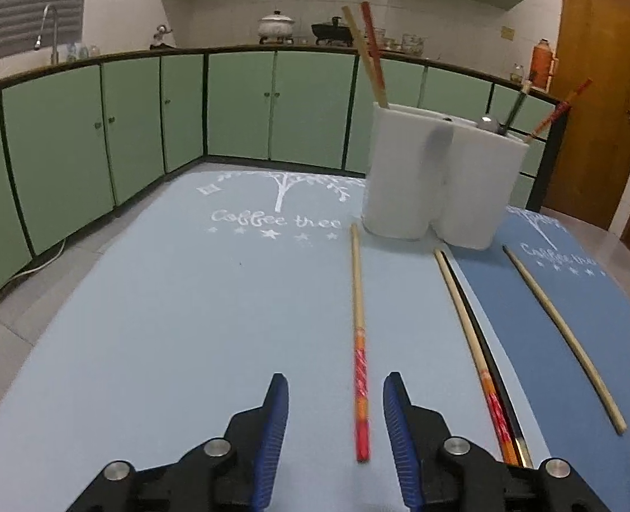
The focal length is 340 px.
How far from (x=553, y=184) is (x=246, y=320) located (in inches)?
104.62

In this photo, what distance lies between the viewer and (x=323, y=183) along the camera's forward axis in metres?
0.433

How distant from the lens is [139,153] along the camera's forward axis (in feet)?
5.016

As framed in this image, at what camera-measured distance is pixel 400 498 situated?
4.83 inches

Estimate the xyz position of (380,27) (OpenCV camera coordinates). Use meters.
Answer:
(0.412, -1.571, 1.920)

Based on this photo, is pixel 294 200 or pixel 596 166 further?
pixel 596 166

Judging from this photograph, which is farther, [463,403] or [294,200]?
[294,200]

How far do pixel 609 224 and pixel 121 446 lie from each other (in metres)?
3.130

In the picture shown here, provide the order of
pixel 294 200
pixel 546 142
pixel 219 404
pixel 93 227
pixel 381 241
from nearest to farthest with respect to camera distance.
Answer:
pixel 219 404, pixel 381 241, pixel 294 200, pixel 93 227, pixel 546 142

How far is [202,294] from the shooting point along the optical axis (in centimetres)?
23.8

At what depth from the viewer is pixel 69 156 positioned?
1.099 m

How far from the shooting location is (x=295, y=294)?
246mm

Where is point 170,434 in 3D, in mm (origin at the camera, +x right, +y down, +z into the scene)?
(-74, 86, 143)

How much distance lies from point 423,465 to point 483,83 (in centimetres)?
191.8

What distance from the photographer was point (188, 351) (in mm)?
192

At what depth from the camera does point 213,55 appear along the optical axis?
181.0cm

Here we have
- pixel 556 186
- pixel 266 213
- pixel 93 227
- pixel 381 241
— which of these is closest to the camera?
pixel 381 241

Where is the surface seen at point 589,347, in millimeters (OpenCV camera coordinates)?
(230, 70, 212)

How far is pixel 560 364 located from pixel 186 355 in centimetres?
26.0

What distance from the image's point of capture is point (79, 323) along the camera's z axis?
200 mm

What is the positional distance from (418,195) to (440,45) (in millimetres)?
2194

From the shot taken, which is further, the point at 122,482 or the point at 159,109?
the point at 159,109

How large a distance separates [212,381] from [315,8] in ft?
8.370
